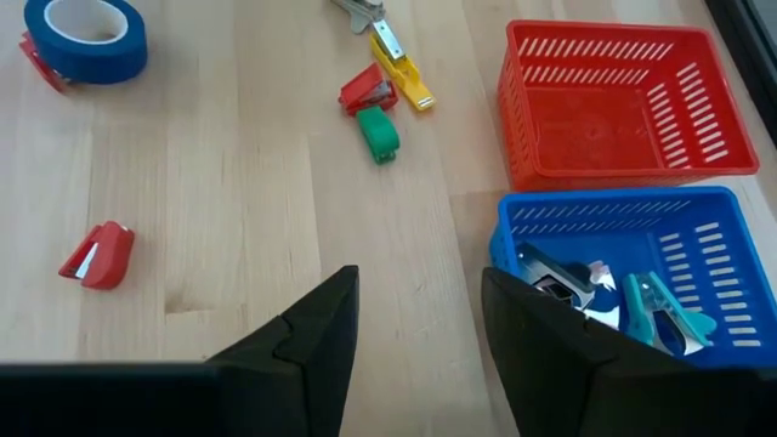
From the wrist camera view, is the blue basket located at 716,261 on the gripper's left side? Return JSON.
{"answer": false}

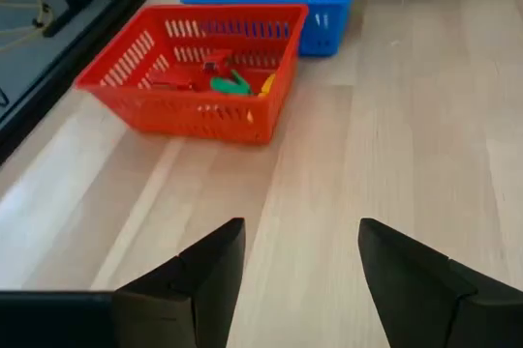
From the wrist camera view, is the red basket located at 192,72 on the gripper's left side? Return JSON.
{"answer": true}

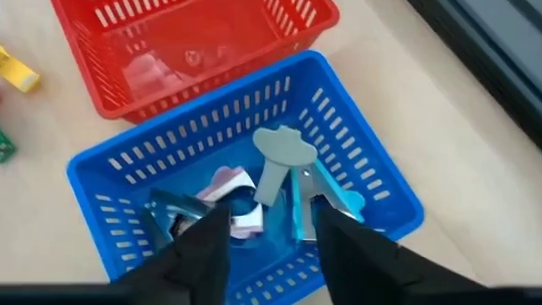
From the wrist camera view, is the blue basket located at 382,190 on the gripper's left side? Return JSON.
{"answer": false}

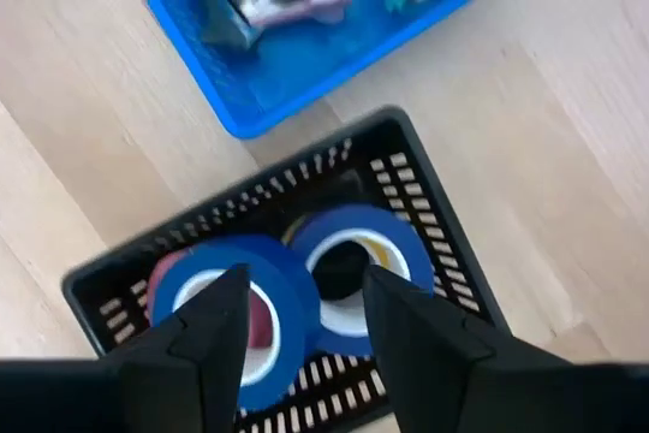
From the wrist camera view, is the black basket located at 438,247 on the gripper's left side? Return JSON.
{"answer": false}

